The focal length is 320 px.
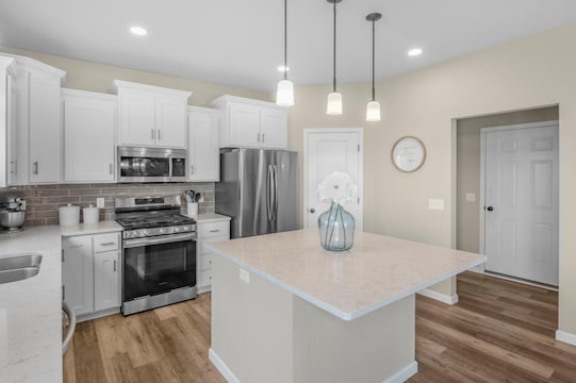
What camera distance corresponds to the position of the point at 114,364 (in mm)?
2420

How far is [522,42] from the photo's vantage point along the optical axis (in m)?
2.94

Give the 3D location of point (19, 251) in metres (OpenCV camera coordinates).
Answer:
(-1.86, 0.41, 2.16)

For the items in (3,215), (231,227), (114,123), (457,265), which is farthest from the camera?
(231,227)

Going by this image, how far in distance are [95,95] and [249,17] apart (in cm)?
186

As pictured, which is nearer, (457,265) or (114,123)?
(457,265)

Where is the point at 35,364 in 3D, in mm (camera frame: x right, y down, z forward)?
(-738, 503, 925)

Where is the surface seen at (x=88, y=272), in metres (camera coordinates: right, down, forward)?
(-1.90, 0.77, 3.00)

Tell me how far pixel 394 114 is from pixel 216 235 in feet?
8.88

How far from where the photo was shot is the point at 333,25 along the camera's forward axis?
2.62 m

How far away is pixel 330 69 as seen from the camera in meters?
3.78

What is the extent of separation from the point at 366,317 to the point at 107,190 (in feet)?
10.0

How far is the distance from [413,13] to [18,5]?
2.99 m

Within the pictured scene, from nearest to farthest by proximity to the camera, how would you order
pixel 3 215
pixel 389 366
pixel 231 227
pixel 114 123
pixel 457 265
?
pixel 457 265, pixel 389 366, pixel 3 215, pixel 114 123, pixel 231 227

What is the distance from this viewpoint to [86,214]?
3.28 meters

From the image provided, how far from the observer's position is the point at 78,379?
223 centimetres

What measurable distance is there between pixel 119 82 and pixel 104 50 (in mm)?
322

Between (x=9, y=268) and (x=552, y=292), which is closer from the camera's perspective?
(x=9, y=268)

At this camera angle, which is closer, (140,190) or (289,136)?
(140,190)

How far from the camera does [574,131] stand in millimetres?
2727

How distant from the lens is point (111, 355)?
2.52 meters

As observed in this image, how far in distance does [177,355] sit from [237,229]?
1.56 m

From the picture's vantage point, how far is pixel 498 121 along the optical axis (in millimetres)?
4356
